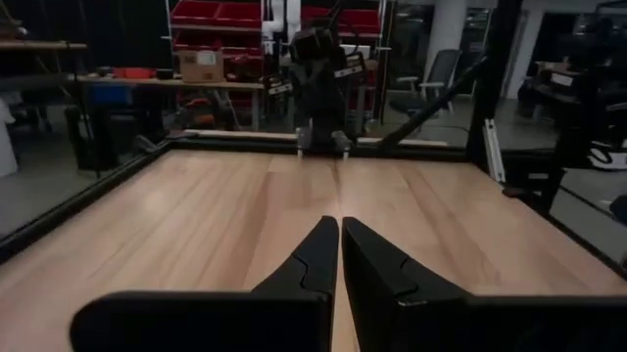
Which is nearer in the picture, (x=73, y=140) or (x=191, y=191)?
(x=191, y=191)

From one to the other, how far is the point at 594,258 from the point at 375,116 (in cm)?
402.9

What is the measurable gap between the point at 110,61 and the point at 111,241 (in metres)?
4.425

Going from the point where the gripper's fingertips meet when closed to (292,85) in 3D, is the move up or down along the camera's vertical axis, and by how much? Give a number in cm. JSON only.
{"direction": "up", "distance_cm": 18.8}

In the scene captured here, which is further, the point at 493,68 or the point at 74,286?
the point at 493,68

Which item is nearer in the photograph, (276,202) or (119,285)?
(119,285)

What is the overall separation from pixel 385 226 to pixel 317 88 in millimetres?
259

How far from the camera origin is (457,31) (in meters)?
4.380

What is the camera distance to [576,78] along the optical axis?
72.5 centimetres

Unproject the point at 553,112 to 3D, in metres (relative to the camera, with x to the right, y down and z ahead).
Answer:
(0.600, -0.168, 0.794)

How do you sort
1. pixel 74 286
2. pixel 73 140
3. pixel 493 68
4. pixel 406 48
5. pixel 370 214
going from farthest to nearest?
pixel 406 48, pixel 73 140, pixel 493 68, pixel 370 214, pixel 74 286

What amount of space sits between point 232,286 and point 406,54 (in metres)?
4.873

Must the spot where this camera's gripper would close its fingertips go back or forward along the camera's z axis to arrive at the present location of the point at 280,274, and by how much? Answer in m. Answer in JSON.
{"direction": "back", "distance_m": 0.044}

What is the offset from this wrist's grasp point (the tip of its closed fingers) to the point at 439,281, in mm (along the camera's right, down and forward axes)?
(15, 1, -46)

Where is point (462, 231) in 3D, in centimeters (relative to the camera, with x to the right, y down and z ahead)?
(21.7, 7.7, 46.7)

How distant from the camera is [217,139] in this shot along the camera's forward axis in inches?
31.80

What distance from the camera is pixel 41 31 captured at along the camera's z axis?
11.682 ft

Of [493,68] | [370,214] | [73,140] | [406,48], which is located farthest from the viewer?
[406,48]

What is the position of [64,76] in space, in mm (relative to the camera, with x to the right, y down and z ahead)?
(-2519, -1029, 3141)

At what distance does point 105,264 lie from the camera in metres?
0.354

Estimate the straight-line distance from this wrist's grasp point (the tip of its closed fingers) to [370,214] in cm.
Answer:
39.7

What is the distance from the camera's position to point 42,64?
10.391 ft

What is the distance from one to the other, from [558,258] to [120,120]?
10.447ft

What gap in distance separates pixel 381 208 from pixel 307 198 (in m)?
0.125

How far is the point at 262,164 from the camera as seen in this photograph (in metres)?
0.684

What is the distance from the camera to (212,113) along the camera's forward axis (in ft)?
9.187

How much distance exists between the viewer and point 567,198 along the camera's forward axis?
2822 mm
